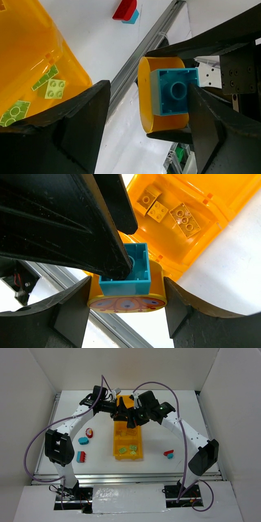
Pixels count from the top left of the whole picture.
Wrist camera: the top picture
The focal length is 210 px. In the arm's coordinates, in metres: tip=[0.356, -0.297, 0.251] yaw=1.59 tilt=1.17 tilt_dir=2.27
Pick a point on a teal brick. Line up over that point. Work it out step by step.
Teal brick: pixel (174, 91)
Spot straight below the gripper: (147, 86)
Error right in the picture ≈ 0.013 m
Error up in the picture ≈ -0.005 m
Picture right, in the arm's axes = (cos(yaw), sin(yaw)) = (cos(1.59), sin(1.59)) = (-0.019, 1.000)
Picture up, in the arm's axes = (-sin(yaw), cos(yaw)) = (-1.000, -0.019)
Move = error right · picture right + error up · picture up = 0.013 · (-0.019, 1.000) + (-0.005) · (-1.000, -0.019) = (0.005, 0.013) m
Target = tip + move = (0.356, -0.297) + (0.005, 0.013) = (0.361, -0.284) m
Length of the move = √(0.005² + 0.013²) = 0.014 m
Already lined up (within 0.02 m)? 0.014 < 0.02, so yes
